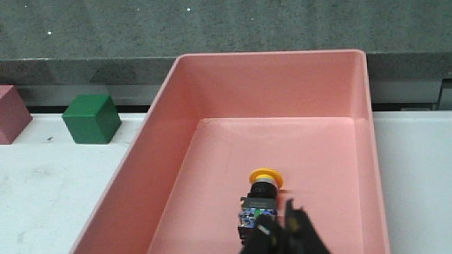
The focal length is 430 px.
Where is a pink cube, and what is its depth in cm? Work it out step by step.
Location: (16, 117)
Edge pixels: (16, 89), (16, 137)
Apparent size = 137 - 89 = 48 px
Actual size: about 6.7 cm
Distance = focal length * actual size / apparent size = 430 * 6.7 / 48 = 60.0 cm
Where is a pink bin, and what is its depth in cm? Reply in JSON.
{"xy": [232, 113], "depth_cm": 59.5}
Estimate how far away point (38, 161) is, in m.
0.56
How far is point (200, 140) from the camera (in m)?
0.57
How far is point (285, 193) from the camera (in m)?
0.49
